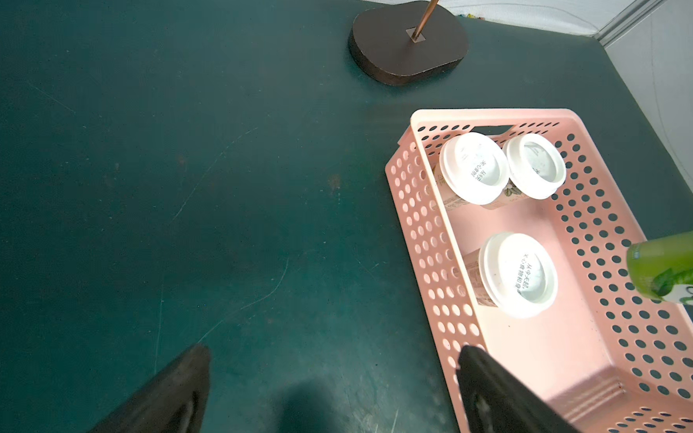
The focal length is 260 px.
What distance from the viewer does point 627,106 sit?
0.559m

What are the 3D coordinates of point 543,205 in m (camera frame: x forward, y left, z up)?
(0.380, -0.276, 0.014)

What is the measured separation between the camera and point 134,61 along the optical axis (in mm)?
272

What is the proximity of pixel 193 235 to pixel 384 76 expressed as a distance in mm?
301

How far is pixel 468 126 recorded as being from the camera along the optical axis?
293 mm

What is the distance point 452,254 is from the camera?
233 mm

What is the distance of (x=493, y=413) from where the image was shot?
86 mm

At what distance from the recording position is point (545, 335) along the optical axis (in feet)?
1.043

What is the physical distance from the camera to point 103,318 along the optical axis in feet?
0.657

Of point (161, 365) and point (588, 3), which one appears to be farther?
point (588, 3)

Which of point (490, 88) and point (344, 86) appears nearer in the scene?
point (344, 86)

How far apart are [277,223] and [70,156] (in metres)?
0.194

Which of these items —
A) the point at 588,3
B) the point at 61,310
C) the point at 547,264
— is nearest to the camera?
the point at 61,310

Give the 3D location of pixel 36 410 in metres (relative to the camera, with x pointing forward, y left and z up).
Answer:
(0.174, 0.216, -0.127)

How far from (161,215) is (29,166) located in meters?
0.114

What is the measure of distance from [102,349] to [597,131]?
751mm

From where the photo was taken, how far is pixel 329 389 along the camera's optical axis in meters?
0.235

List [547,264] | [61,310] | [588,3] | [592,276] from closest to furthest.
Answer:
[61,310]
[547,264]
[592,276]
[588,3]

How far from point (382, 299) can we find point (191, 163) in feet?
0.767

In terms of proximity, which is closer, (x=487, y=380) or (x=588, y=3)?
(x=487, y=380)

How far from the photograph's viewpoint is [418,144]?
0.246m

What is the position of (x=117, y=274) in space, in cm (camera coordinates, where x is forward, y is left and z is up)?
(21.2, 19.2, -4.5)

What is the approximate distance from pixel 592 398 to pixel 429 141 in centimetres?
32.9
